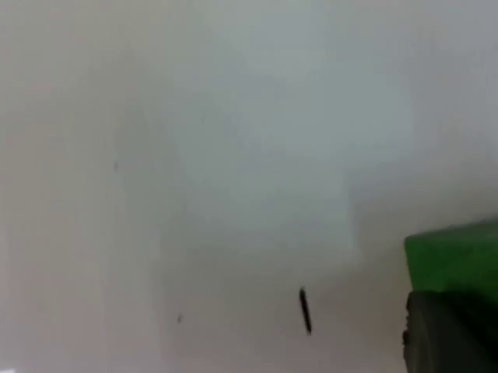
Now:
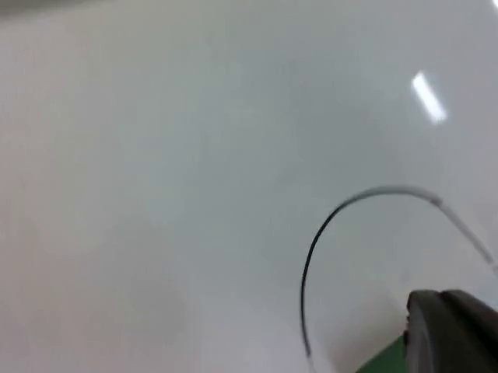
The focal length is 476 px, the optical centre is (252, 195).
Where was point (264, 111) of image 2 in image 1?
out of view
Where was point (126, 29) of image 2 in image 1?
out of view
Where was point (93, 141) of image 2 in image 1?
out of view
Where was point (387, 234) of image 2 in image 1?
out of view
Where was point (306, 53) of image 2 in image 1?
out of view
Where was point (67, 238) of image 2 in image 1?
out of view
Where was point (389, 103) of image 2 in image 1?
out of view
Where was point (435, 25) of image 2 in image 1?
out of view
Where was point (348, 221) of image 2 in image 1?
out of view
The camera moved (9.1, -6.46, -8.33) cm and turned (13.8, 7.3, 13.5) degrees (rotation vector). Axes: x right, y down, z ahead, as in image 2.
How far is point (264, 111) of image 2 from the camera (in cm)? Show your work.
Same point in image 1: out of view, so can't triangulate
Estimated depth ≈ 32.2 cm
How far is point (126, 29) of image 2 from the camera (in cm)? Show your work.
Same point in image 1: out of view, so can't triangulate
Estimated depth ≈ 31.8 cm
